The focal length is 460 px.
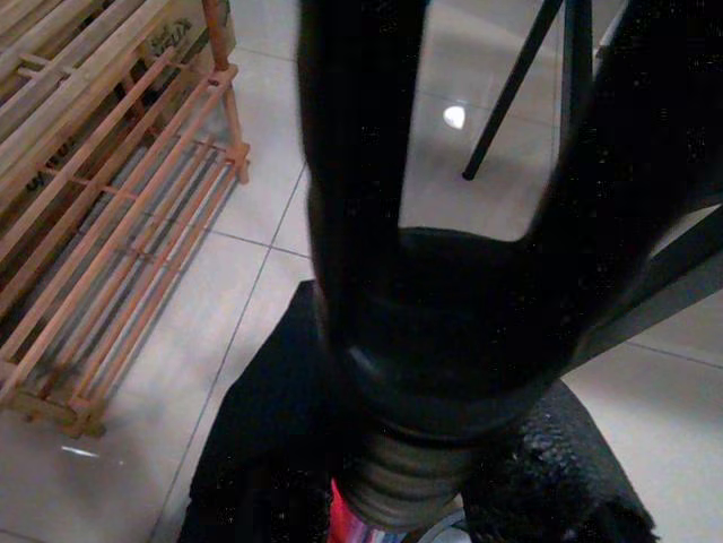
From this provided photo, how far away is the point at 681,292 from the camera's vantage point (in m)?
0.250

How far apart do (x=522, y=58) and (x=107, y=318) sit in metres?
0.798

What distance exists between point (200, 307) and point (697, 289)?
0.725m

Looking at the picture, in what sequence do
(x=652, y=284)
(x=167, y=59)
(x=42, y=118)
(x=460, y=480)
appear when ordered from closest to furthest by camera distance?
(x=460, y=480) → (x=652, y=284) → (x=42, y=118) → (x=167, y=59)

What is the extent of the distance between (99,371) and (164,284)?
16.5 cm

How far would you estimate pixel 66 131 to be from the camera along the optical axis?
0.427m

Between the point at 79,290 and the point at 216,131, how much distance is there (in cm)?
43.2

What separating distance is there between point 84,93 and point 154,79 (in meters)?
0.221

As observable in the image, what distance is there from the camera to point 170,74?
671mm

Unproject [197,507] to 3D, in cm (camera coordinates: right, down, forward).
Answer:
(-2.1, 2.9, 5.6)

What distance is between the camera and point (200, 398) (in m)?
0.727

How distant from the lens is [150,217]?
829mm

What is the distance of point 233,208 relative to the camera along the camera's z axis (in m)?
0.901

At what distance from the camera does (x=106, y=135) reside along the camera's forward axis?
0.597 metres

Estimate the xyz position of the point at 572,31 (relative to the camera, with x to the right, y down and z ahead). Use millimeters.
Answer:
(231, -268, 515)

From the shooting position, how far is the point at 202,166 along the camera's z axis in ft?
2.948

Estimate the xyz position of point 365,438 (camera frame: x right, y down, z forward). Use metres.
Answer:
(0.000, 0.022, 0.059)

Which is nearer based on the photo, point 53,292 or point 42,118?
point 42,118

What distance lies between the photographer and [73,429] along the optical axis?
0.600 m

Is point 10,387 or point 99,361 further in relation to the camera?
point 99,361

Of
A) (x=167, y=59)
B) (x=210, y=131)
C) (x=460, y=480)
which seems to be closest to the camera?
(x=460, y=480)

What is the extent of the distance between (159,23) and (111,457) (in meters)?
0.596

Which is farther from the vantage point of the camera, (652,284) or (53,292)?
(53,292)
